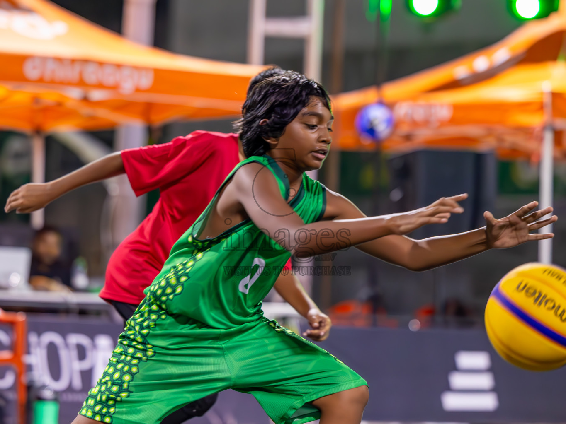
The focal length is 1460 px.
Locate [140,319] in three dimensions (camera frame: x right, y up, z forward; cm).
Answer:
(-49, -37, 504)

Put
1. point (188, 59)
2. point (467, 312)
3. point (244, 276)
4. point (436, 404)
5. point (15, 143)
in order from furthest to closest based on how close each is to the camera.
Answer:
point (15, 143) > point (467, 312) > point (188, 59) > point (436, 404) > point (244, 276)

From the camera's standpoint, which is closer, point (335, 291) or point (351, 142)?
point (351, 142)

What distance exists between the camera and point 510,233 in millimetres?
4990

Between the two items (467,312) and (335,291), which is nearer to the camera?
(467,312)

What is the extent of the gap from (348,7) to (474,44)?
6.98ft

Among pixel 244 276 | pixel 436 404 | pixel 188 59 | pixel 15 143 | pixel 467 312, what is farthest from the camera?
pixel 15 143

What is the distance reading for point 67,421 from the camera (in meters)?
10.5

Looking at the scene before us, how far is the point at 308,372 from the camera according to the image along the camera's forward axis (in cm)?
508

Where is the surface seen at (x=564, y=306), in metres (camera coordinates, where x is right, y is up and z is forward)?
(1.09, -0.37, 5.63)

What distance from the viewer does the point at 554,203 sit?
22.2 metres

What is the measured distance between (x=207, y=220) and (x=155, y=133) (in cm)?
1160

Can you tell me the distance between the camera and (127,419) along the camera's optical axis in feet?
15.5

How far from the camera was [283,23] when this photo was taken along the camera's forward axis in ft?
48.9

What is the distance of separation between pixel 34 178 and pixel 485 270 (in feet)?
25.6

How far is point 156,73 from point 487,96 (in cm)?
361

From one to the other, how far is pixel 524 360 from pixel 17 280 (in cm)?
792

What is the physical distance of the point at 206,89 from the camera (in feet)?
40.6

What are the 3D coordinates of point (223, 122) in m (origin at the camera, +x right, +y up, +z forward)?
(-0.93, 1.39, 22.71)

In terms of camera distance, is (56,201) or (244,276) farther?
(56,201)

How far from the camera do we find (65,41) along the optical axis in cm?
1253

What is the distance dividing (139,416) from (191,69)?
782 centimetres

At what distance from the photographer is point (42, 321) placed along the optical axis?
35.9 feet
